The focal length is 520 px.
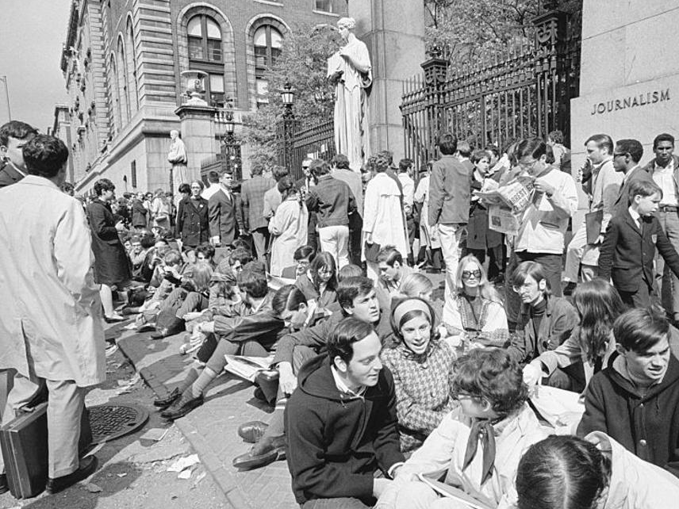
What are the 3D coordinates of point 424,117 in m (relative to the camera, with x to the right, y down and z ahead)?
(1.81, -2.89, 10.91)

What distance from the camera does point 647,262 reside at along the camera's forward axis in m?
4.76

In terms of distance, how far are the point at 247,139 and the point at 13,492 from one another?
25.2 m

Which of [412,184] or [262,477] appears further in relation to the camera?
[412,184]

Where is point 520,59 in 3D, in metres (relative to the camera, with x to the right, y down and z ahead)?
(3.02, -3.26, 8.47)

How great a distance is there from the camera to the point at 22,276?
368 cm

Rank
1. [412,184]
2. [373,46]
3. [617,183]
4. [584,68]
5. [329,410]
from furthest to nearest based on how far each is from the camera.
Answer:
[373,46], [412,184], [584,68], [617,183], [329,410]

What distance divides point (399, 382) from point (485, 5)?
57.7 ft

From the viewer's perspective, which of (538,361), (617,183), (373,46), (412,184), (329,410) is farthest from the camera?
(373,46)

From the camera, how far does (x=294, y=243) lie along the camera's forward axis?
8.26 meters

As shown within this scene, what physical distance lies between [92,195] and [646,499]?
39.1 ft

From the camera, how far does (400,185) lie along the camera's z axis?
7.57 metres

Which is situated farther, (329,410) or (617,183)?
(617,183)

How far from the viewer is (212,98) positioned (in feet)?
123

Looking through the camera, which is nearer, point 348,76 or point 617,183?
point 617,183

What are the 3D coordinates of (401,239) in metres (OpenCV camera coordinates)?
(0.92, -0.22, 7.55)

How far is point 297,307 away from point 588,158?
14.1 ft

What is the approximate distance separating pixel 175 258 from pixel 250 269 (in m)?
3.92

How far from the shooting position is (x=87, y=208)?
29.3 ft

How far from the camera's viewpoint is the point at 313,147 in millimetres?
15211

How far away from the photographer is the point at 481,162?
8.61 meters

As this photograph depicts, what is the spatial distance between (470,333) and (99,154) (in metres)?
48.5

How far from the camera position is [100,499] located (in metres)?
3.81
